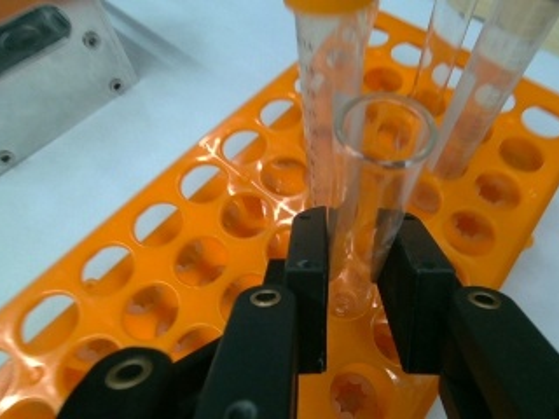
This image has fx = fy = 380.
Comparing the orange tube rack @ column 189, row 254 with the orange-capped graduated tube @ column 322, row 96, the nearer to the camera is the orange-capped graduated tube.
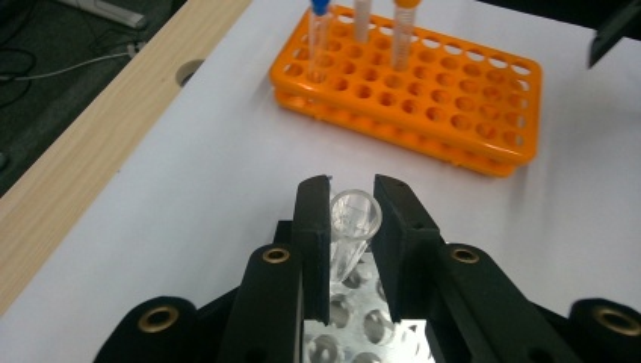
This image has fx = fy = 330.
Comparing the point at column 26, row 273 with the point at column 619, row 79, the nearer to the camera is the point at column 26, row 273.
